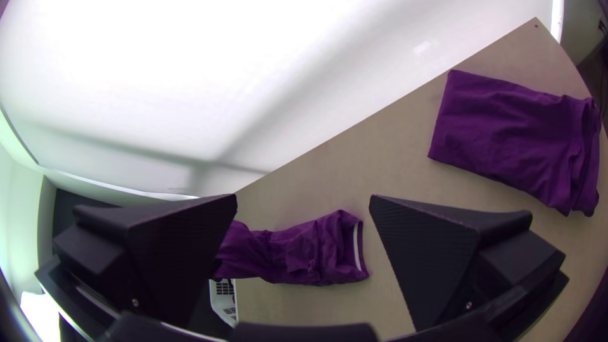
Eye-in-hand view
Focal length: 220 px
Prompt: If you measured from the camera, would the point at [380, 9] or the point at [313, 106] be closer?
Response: The point at [380, 9].

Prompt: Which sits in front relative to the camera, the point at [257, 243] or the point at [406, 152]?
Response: The point at [406, 152].

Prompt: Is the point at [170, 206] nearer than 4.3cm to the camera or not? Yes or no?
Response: No.

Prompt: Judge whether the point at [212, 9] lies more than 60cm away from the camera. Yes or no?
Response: No.

